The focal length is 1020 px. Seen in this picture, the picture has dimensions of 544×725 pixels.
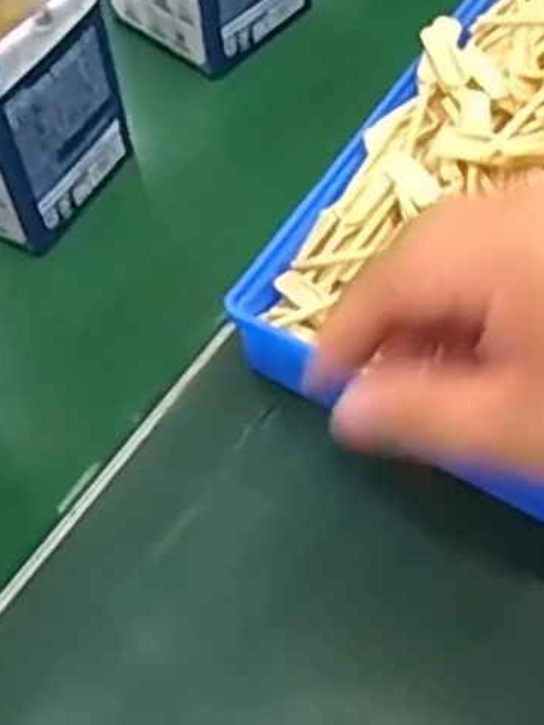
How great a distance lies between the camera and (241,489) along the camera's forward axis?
1.306 feet

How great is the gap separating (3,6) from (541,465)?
32.8 cm

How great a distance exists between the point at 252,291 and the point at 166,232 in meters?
0.212

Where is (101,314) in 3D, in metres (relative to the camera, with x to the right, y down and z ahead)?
(-0.101, -0.028, 0.618)

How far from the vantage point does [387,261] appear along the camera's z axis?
0.277 m

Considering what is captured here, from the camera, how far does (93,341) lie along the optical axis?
619 mm

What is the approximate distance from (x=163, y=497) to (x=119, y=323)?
241 millimetres

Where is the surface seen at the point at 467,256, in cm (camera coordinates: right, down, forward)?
(5.0, -2.7, 26.2)

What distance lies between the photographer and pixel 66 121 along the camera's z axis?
464 millimetres

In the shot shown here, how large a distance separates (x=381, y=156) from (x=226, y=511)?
172 mm

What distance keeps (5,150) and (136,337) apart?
0.205 m

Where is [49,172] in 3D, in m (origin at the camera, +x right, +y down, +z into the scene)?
(-0.100, -0.085, 0.470)

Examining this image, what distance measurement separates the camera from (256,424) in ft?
1.336

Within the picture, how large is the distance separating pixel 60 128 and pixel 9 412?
0.196m

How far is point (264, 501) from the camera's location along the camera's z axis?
0.397 meters

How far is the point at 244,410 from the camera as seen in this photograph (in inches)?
16.14

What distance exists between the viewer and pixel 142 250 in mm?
621

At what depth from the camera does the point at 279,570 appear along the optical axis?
1.271 ft
